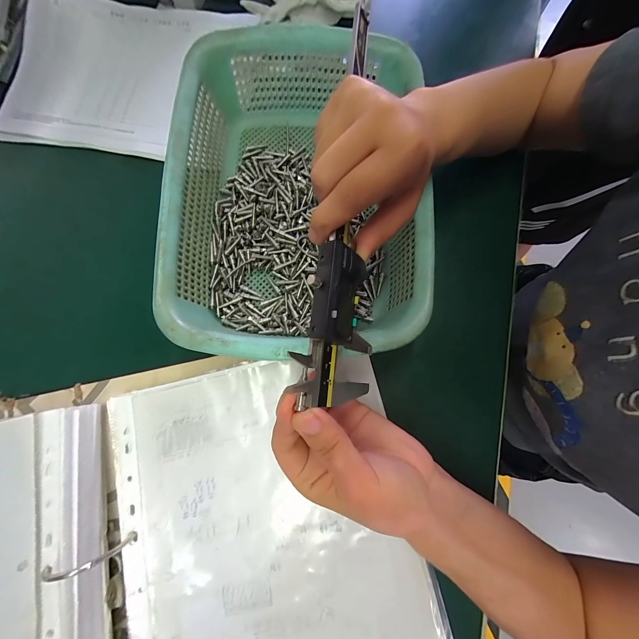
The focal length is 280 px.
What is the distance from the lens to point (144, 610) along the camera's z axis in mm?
223

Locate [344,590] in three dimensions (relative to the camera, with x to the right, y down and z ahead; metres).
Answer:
(0.020, 0.221, 0.232)

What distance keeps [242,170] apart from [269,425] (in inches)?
10.54

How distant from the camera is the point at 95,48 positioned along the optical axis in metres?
0.352

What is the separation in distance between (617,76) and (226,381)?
0.371 m

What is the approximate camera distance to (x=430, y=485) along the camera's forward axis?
174 mm

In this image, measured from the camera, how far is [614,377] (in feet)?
0.631

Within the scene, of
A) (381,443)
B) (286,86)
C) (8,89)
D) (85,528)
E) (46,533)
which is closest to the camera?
(381,443)

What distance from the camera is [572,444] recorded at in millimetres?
216

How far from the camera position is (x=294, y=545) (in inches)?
9.35

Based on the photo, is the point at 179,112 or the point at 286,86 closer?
the point at 179,112

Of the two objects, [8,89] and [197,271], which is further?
[8,89]

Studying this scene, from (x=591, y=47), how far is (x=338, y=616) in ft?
1.660

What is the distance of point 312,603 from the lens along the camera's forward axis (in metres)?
0.229

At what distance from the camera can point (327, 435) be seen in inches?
6.01

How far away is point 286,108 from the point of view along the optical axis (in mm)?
319

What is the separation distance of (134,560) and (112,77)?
1.700ft

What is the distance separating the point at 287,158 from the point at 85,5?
33.2cm

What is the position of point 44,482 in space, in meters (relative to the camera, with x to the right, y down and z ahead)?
(-0.215, 0.128, 0.222)

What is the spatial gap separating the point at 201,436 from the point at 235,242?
0.189 meters

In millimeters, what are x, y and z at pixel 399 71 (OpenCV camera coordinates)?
(77, -241, 275)

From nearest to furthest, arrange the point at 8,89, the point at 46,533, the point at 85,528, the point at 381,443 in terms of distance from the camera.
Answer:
the point at 381,443, the point at 46,533, the point at 85,528, the point at 8,89

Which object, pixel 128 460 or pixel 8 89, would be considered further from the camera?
pixel 8 89
